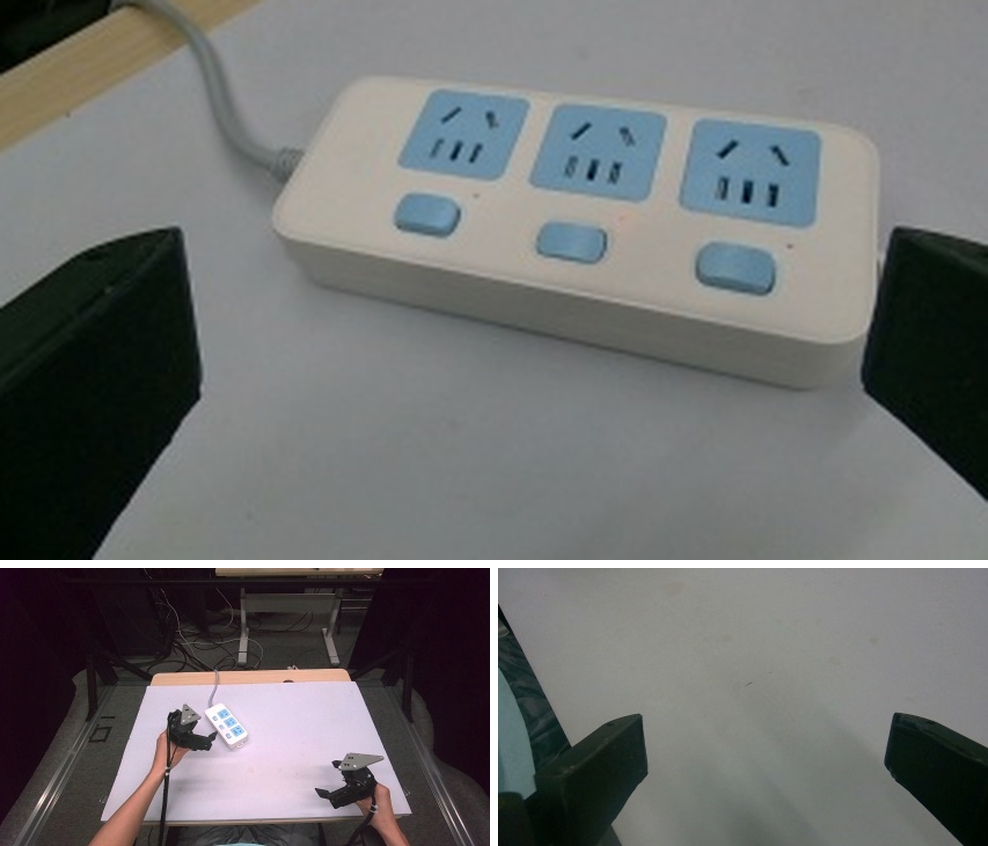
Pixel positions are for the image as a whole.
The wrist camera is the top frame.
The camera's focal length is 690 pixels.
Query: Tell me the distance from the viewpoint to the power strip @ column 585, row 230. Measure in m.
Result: 0.186
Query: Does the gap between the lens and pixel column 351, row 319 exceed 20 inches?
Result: no
